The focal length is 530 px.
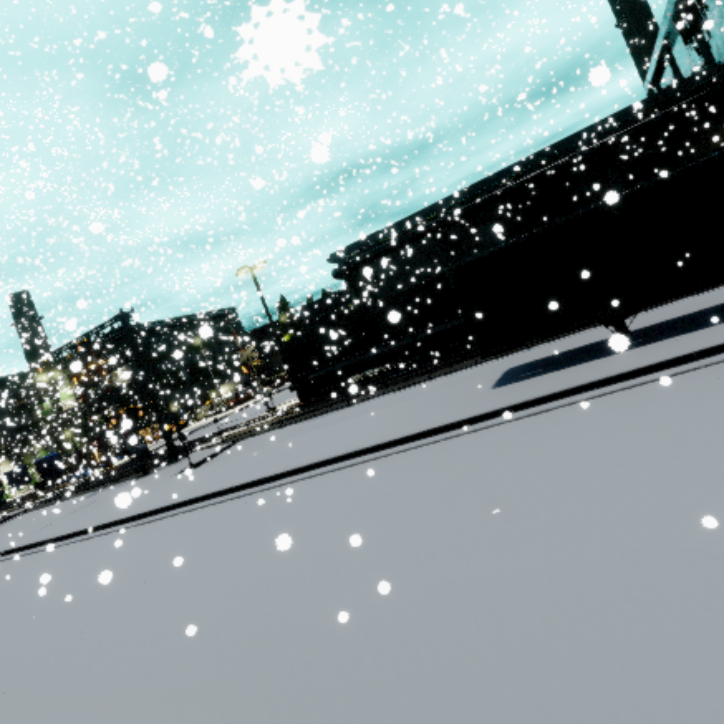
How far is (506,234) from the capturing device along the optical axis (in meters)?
34.8

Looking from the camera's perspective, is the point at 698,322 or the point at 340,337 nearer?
the point at 698,322

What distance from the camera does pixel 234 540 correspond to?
1134cm

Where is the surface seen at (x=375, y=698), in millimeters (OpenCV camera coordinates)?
(88, 2946, 5008)

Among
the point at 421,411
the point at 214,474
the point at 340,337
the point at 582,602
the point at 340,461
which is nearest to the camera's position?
the point at 582,602

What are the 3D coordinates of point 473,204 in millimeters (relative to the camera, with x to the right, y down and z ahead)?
(8586, -12505, 41569)

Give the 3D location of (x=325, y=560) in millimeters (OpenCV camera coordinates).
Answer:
(-605, 3036, 8497)

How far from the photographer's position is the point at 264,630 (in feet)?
23.0

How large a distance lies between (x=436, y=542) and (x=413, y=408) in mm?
9614

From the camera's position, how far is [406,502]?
9712 millimetres

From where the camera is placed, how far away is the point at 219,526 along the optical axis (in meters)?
13.0

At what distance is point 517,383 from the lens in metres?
14.8

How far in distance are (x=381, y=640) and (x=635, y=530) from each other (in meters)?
2.95

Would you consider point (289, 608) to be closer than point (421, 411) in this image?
Yes

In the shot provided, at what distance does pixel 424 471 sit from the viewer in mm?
11144

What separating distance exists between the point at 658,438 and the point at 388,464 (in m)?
5.87

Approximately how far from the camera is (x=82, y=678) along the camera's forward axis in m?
7.58

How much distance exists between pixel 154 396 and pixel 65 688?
75.4 ft

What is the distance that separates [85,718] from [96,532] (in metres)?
13.0

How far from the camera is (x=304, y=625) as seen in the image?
22.2ft

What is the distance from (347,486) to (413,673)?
23.4ft

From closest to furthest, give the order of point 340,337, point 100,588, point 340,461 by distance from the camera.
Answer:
point 100,588 < point 340,461 < point 340,337
